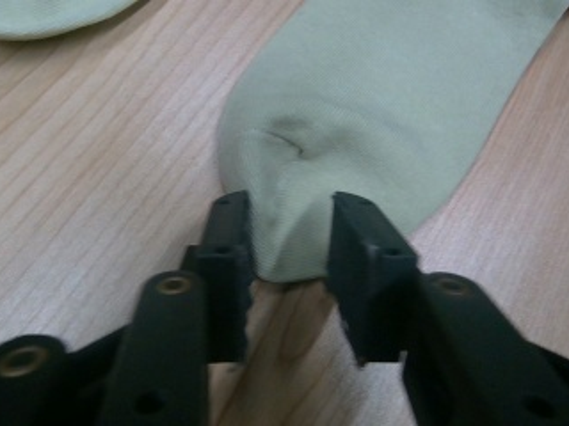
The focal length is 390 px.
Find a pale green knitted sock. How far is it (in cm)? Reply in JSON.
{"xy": [368, 98], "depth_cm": 12.6}
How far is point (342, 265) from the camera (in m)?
0.084
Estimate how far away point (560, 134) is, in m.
0.128
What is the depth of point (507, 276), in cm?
11.2
